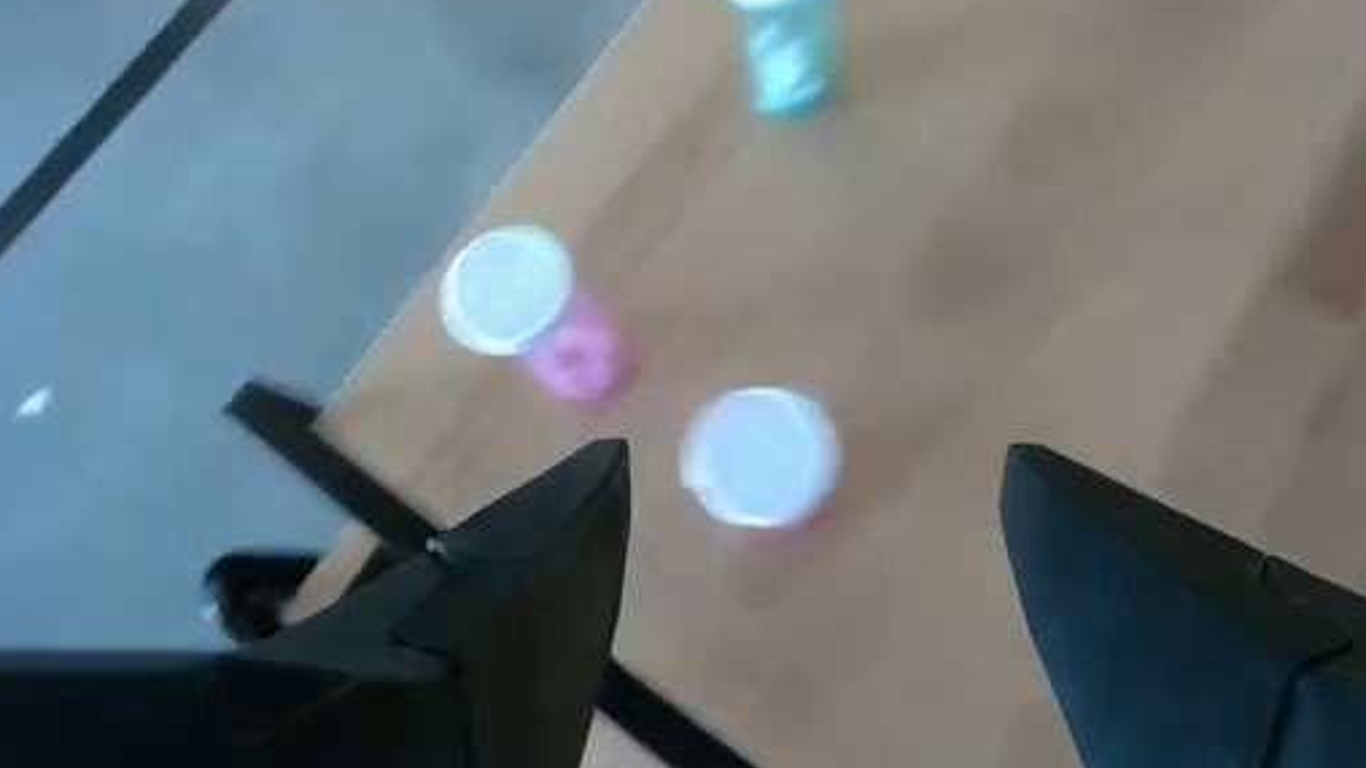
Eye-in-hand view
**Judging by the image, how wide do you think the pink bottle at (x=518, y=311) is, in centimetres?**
2.3 cm

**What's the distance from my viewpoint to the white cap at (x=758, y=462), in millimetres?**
165 mm

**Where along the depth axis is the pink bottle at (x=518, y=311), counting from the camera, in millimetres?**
179 mm

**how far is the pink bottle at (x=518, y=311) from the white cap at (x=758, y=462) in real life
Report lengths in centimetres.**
5.8 cm

